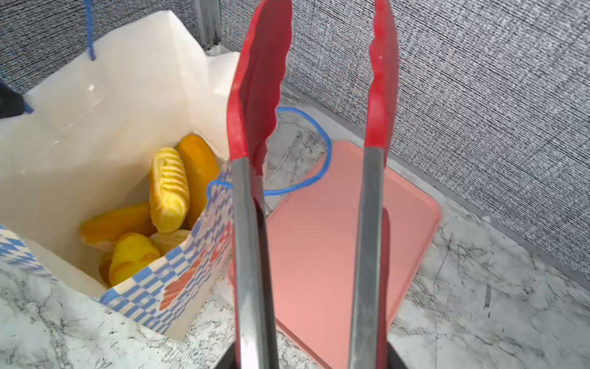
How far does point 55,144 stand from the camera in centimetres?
29.4

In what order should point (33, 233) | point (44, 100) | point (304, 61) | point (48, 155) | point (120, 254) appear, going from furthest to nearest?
point (304, 61) → point (120, 254) → point (33, 233) → point (48, 155) → point (44, 100)

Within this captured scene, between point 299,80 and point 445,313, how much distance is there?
0.596 m

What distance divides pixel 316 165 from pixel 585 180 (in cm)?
48.5

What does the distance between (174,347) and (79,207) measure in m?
0.222

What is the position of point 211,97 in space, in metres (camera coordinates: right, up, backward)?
(-0.108, 0.106, -0.387)

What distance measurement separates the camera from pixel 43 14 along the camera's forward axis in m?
0.529

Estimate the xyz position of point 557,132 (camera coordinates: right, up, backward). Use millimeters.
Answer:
(443, 81, -456)

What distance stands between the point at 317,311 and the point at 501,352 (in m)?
0.322

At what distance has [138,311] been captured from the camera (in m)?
0.264

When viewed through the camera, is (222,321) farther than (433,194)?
No

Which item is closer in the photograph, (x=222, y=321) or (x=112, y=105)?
(x=112, y=105)

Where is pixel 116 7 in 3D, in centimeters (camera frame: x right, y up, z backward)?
(-36.0, 33.6, -61.6)

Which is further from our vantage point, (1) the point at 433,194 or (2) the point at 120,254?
(1) the point at 433,194

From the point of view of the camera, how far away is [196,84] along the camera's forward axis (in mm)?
385

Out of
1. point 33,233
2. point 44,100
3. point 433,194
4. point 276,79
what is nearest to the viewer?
point 276,79

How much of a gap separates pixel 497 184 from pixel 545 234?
141mm

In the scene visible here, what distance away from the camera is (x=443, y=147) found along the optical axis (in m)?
0.604

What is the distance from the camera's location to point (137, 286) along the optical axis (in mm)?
230

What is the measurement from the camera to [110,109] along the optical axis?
33.7 centimetres

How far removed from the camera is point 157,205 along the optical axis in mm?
401

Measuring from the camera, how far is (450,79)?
520mm

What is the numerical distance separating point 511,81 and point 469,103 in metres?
0.073
